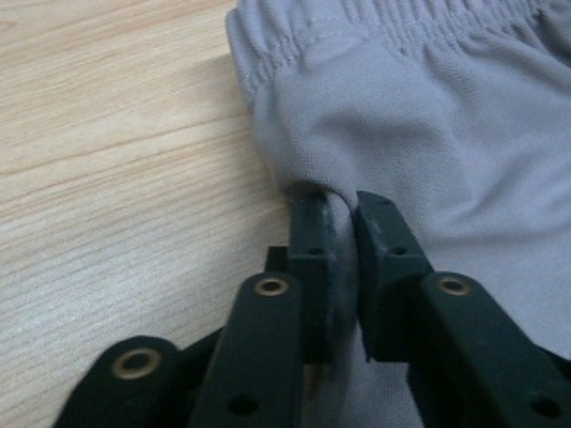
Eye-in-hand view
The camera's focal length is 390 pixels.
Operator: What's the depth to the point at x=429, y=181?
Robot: 10.5 centimeters.
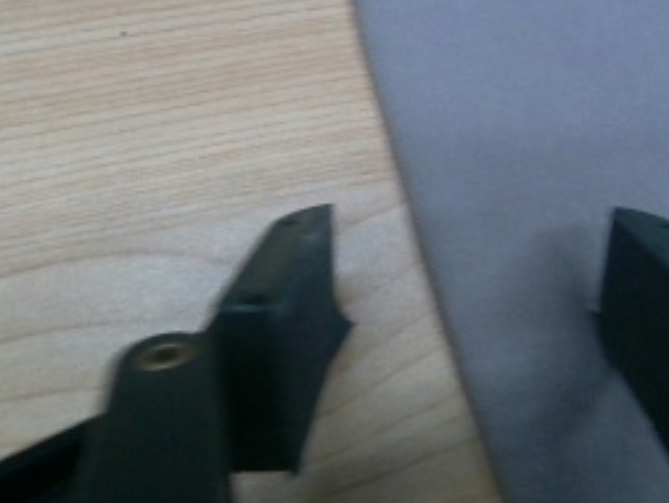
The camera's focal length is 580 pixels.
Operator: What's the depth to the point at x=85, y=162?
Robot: 13.2 centimeters.
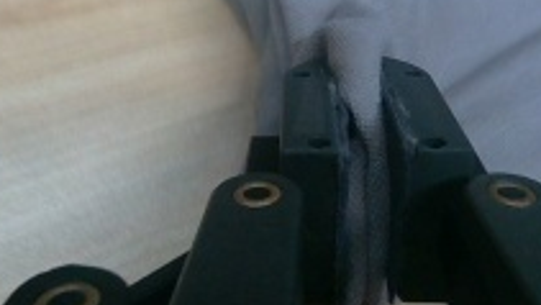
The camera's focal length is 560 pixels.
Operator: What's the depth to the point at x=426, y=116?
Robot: 8.1 centimeters.
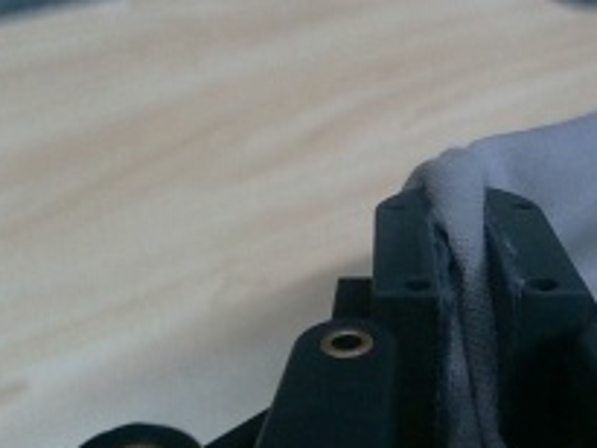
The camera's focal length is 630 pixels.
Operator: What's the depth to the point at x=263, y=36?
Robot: 32.2 centimeters.
